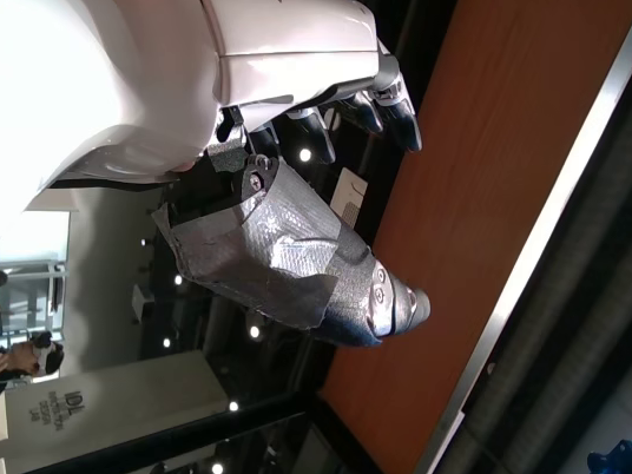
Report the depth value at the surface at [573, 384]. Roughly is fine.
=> approx. 267 cm
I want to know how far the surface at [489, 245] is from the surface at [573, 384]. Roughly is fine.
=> approx. 254 cm
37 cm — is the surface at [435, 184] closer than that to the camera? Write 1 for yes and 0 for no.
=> 0
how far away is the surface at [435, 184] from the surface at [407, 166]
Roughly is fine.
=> approx. 7 cm
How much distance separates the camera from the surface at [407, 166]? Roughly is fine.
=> approx. 75 cm
